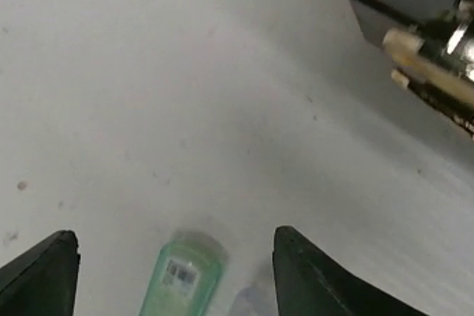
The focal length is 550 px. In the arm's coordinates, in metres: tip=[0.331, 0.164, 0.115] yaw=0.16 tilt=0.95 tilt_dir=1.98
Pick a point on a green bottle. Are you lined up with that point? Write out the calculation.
Green bottle: at (186, 273)
Where the gripper would land if it went straight down: (254, 220)
Error right in the picture ≈ -0.027 m
Error up in the picture ≈ -0.022 m
Picture right, in the arm's axes = (cos(yaw), sin(yaw)) = (cos(0.16), sin(0.16)) = (0.987, 0.159)
Picture up, in the arm's axes = (-sin(yaw), cos(yaw)) = (-0.159, 0.987)
Move = error right × picture right + error up × picture up = -0.027 × (0.987, 0.159) + (-0.022) × (-0.159, 0.987) = (-0.023, -0.026) m
New position = tip + move = (0.331, 0.164) + (-0.023, -0.026) = (0.308, 0.138) m
Length of the move = √((-0.023)² + (-0.026)²) = 0.035 m
Lined up (within 0.02 m)? 0.035 ≥ 0.02, so no
